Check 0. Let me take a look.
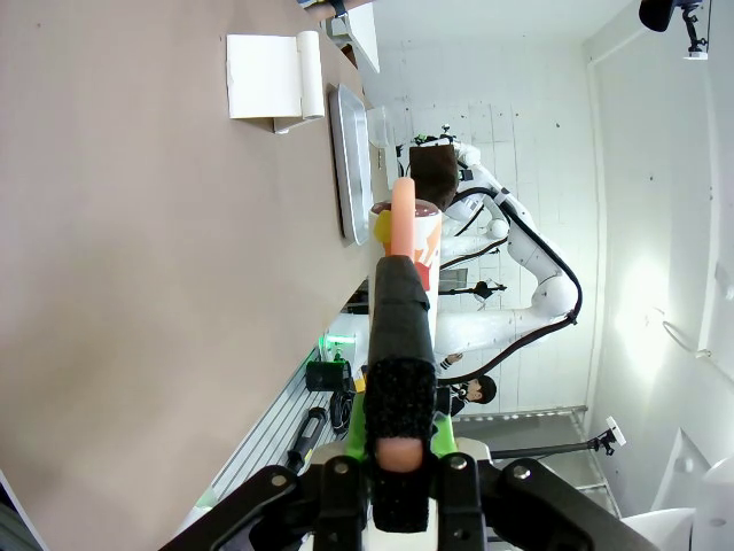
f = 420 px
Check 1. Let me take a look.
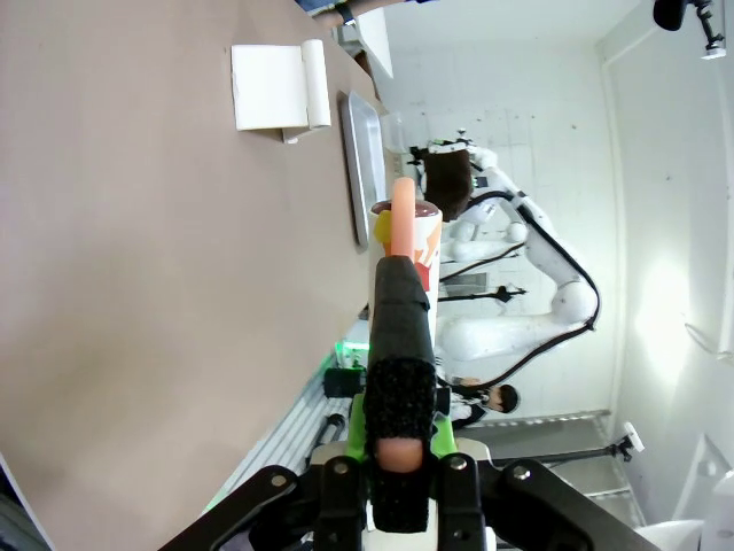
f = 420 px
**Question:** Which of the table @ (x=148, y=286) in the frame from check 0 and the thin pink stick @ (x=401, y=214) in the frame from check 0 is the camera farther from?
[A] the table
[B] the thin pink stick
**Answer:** A

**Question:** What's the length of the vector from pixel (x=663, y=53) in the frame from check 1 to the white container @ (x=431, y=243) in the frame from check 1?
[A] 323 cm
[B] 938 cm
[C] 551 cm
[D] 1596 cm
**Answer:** A

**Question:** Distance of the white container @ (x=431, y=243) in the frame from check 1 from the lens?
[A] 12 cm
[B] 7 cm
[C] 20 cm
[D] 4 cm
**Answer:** C

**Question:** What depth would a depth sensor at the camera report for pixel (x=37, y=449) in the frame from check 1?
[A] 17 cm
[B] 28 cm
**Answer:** A

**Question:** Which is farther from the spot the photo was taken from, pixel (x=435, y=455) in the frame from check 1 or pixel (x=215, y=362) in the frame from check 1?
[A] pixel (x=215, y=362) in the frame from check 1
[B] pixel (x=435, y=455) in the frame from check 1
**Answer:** A

